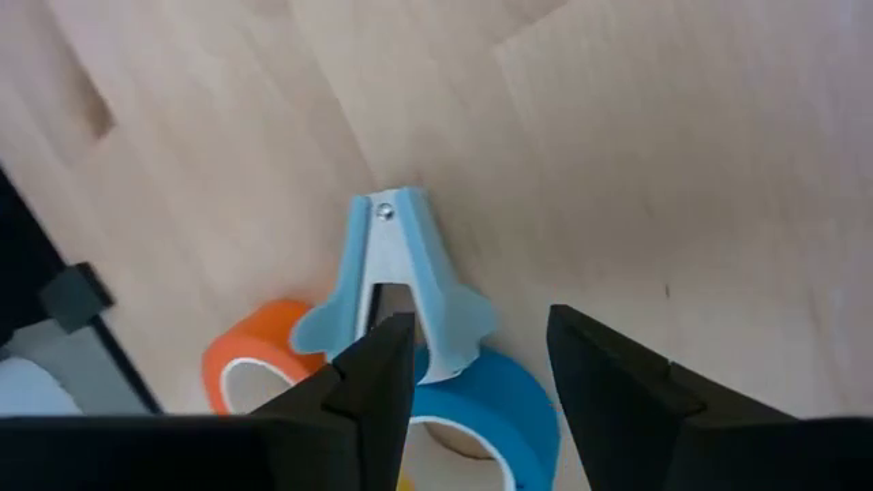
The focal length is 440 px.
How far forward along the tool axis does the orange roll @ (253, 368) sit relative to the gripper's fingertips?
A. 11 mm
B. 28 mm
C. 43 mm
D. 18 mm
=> C. 43 mm
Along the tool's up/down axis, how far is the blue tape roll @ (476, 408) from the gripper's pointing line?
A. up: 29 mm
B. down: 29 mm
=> B. down: 29 mm
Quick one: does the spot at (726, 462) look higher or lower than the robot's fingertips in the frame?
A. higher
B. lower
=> B. lower
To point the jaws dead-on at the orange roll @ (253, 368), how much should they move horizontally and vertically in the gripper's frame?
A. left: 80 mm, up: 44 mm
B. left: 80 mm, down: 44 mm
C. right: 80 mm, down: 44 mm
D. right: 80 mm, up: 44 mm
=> B. left: 80 mm, down: 44 mm
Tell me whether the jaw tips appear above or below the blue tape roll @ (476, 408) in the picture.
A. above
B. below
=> A. above
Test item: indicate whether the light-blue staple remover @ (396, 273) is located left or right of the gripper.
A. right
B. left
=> B. left
